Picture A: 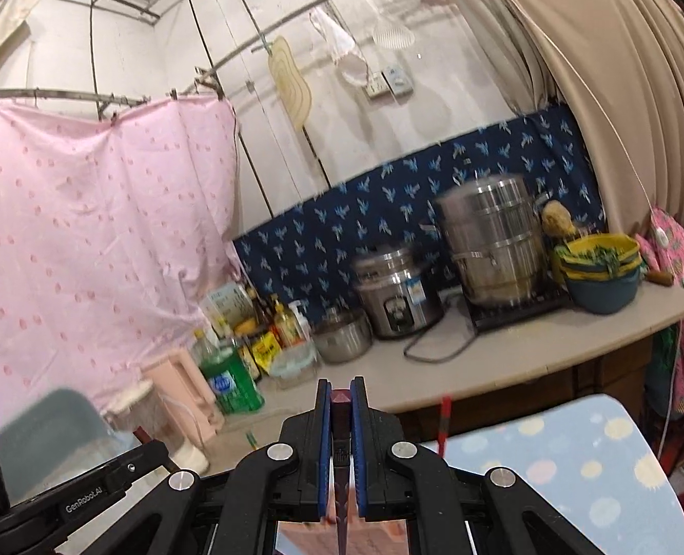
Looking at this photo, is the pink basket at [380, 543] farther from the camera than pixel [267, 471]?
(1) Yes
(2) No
(1) Yes
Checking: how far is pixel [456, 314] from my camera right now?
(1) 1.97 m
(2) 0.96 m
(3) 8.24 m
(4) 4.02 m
(2) 0.96 m
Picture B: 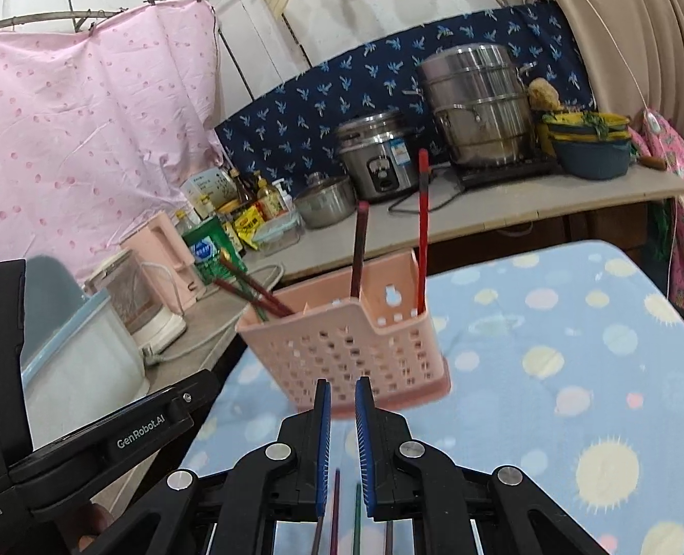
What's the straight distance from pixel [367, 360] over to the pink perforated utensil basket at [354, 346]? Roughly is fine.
0.02 m
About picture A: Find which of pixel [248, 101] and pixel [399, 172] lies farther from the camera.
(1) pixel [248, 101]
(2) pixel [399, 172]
(1) pixel [248, 101]
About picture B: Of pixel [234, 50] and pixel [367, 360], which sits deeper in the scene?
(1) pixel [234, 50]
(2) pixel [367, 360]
(1) pixel [234, 50]
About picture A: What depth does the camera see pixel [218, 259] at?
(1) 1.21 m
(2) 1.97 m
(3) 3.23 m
(1) 1.21 m
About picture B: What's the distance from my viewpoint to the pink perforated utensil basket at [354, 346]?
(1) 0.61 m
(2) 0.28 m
(2) 0.28 m
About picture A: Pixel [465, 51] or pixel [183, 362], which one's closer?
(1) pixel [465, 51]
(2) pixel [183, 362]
(2) pixel [183, 362]
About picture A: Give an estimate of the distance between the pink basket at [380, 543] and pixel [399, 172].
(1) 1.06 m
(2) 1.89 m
(1) 1.06 m
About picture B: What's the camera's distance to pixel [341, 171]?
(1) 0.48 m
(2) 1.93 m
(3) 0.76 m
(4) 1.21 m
(4) 1.21 m
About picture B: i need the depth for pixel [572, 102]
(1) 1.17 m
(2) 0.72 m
(2) 0.72 m
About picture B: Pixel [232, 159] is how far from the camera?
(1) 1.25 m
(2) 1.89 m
(1) 1.25 m
